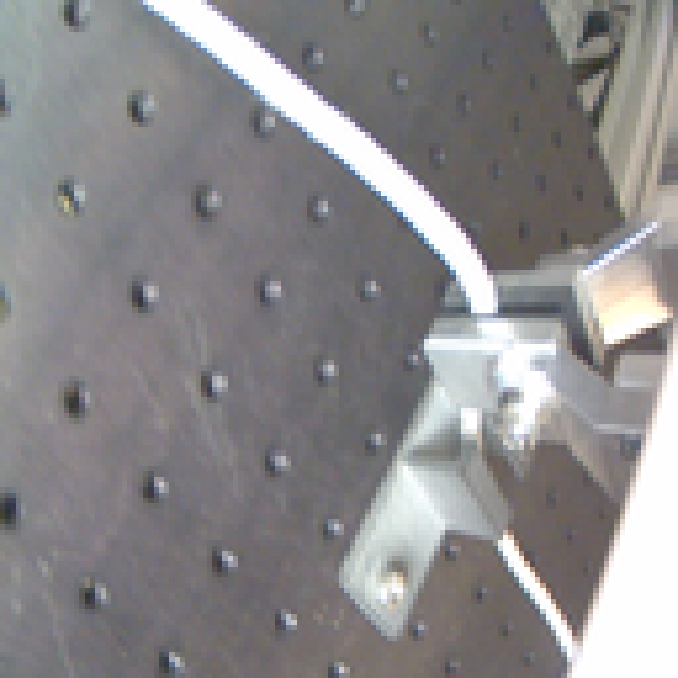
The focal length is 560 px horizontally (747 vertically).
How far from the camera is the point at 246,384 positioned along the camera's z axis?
144 millimetres

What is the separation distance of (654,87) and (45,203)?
42.1 centimetres

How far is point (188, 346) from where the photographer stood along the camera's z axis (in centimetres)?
13.4

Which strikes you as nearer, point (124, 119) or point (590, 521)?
point (124, 119)

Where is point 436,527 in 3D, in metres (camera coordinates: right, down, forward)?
(0.034, 0.046, 0.182)

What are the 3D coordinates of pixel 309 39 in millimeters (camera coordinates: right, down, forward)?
(-8, -68, 158)

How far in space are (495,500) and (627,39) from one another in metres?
0.38

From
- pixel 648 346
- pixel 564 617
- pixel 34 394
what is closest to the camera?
pixel 34 394

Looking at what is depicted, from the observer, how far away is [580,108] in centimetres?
25.6

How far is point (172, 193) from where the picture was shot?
0.13 metres

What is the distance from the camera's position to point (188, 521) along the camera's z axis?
133mm

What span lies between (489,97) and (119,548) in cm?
17.8

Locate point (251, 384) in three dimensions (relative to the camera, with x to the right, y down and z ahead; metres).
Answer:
(-0.022, 0.008, 0.145)

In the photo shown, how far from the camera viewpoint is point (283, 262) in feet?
0.50

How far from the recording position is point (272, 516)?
0.15 m

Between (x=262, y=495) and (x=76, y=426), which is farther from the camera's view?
(x=262, y=495)

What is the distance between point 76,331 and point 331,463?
7.6cm

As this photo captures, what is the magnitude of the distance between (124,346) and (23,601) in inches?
1.96

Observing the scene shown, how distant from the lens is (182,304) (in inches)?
5.26

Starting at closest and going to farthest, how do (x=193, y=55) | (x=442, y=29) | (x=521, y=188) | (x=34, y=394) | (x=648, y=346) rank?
1. (x=34, y=394)
2. (x=193, y=55)
3. (x=442, y=29)
4. (x=521, y=188)
5. (x=648, y=346)

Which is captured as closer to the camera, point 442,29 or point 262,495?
point 262,495

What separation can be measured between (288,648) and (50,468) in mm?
76

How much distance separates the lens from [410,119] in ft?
0.60
